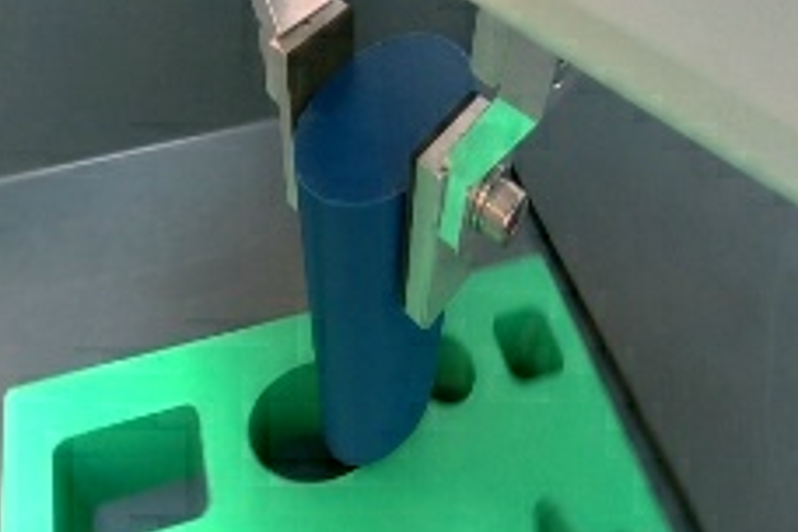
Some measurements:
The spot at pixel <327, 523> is 2 in above the table.
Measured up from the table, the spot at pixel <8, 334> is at 0 in.
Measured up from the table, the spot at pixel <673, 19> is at 8 in.
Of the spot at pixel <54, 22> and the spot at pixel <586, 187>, the spot at pixel <586, 187> is lower.
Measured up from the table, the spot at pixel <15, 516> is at 2 in.
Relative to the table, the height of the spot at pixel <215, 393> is 2 in.
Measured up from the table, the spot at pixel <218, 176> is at 0 in.
